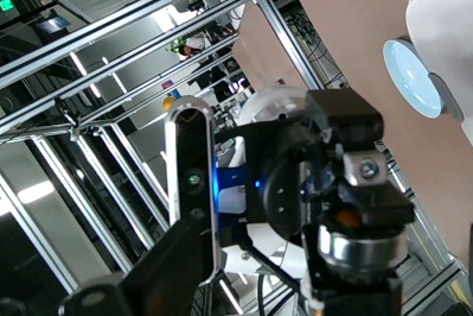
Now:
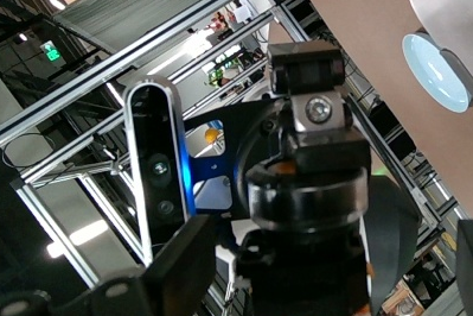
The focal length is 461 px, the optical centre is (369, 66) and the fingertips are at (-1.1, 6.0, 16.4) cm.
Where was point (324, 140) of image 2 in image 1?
[371, 193]
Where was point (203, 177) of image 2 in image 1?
[224, 186]
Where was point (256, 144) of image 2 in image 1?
[284, 167]
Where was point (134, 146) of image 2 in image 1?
[174, 162]
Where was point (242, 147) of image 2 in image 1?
[270, 168]
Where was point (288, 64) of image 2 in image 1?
[341, 125]
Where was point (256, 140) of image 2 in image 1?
[284, 164]
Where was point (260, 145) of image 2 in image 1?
[287, 168]
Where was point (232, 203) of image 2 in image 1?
[247, 208]
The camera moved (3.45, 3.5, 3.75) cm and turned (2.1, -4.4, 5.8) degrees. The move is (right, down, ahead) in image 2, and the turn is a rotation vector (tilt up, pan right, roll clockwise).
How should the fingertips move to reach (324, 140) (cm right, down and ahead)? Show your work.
Same point in image 1: (371, 193)
Lens distortion: small
With the camera's turn undone = (371, 193) rotated by (-2.1, 4.4, -5.8) degrees = (421, 209)
Shift in x = 421 - 324 = 97 px
Pixels from centre = 421 - 369 = 52 px
Depth = (focal length * move right - pixels from centre * move ahead) / shift = (461 * 3.45 - 52 * 3.75) / 97 = (1590.45 - 195) / 97 = 1395.45 / 97 = 14.4 cm
Right of the camera = (x - centre x) * depth / focal length = (324 - 369) * 14.4 / 461 = -1.4 cm
Down from the camera = (y - centre y) * depth / focal length = (140 - 66) * 14.4 / 461 = 2.3 cm
Offset = (right, down, depth) - fingertips = (-1.4, 2.3, 14.4) - (-1.1, 6.0, 16.4) = (-0.3, -3.7, -2.0) cm
Is that point where the fingertips would close? no
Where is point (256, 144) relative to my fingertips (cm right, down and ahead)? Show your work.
Same point in image 1: (284, 167)
Lens distortion: small
With the camera's turn undone = (284, 167) rotated by (-2.1, 4.4, -5.8) degrees = (331, 190)
Shift in x = 331 - 256 = 75 px
Pixels from centre = 331 - 369 = -38 px
Depth = (focal length * move right - pixels from centre * move ahead) / shift = (461 * 3.45 - (-38) * 3.75) / 75 = (1590.45 - (-142.5)) / 75 = 1732.95 / 75 = 23.1 cm
Right of the camera = (x - centre x) * depth / focal length = (256 - 369) * 23.1 / 461 = -5.7 cm
Down from the camera = (y - centre y) * depth / focal length = (144 - 66) * 23.1 / 461 = 3.9 cm
Offset = (right, down, depth) - fingertips = (-5.7, 3.9, 23.1) - (-1.1, 6.0, 16.4) = (-4.6, -2.1, 6.7) cm
Is that point where the fingertips would close? no
